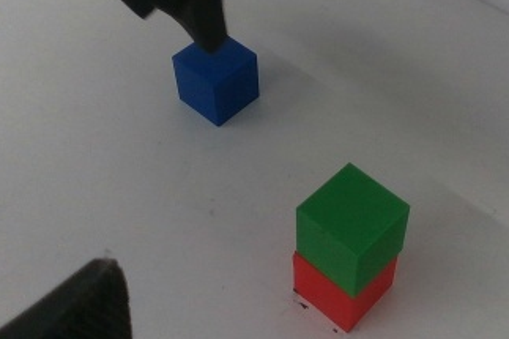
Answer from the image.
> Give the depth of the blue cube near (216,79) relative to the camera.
roughly 56.0 cm
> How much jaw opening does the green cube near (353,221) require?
roughly 6.7 cm
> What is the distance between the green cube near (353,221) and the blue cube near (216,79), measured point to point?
roughly 19.4 cm
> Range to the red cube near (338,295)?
roughly 45.9 cm
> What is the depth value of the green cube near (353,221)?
roughly 42.1 cm
